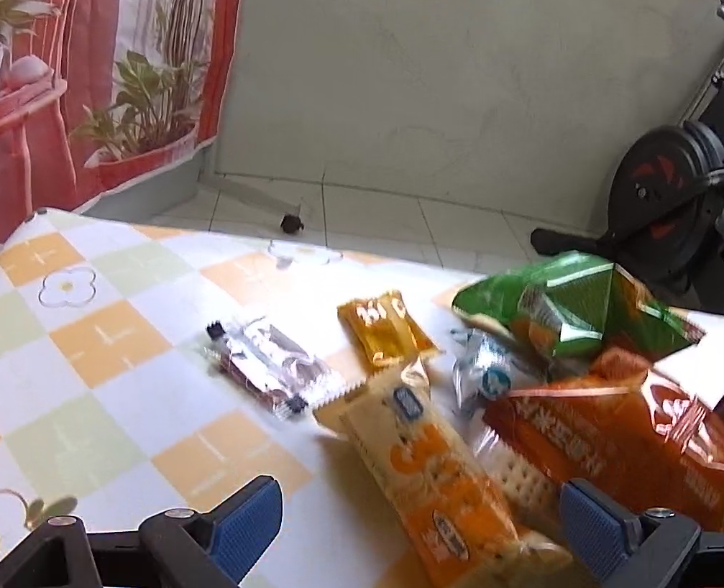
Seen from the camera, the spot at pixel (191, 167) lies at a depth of 1.273 m.
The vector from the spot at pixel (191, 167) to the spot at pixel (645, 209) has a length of 1.222 m.
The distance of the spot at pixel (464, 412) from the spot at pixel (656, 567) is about 0.216 m.
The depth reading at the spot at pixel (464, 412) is 0.283 m.
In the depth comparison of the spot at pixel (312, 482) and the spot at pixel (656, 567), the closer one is the spot at pixel (656, 567).
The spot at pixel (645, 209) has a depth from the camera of 1.360 m.
